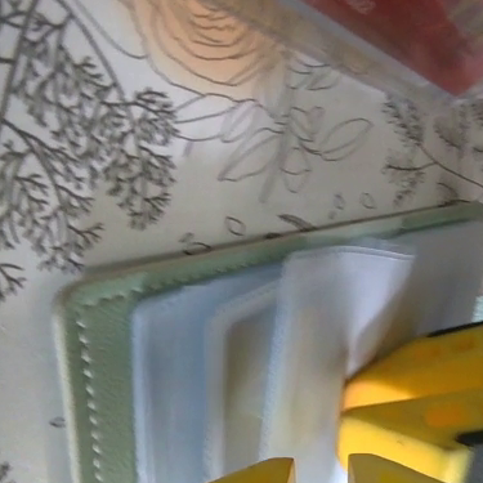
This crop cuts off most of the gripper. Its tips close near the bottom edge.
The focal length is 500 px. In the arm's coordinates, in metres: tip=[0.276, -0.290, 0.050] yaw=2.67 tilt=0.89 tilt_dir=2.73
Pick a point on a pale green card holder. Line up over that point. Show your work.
Pale green card holder: at (93, 312)
Where the gripper would land: (213, 417)
Offset right in the image ~ -0.021 m
Offset up in the image ~ 0.033 m
Image right, in the arm's axes = (cos(yaw), sin(yaw)) = (cos(2.67), sin(2.67)) = (-0.891, 0.454)
Image up, in the arm's axes = (-sin(yaw), cos(yaw)) = (-0.454, -0.891)
Move = offset right * image right + offset up * image up = -0.021 * (-0.891, 0.454) + 0.033 * (-0.454, -0.891) = (0.004, -0.039) m
Goal = tip + move = (0.276, -0.290) + (0.004, -0.039) = (0.280, -0.329) m
Length of the move = sqrt(0.004**2 + (-0.039)**2) = 0.039 m
Already lined up (within 0.02 m)? 0.039 >= 0.02, so no
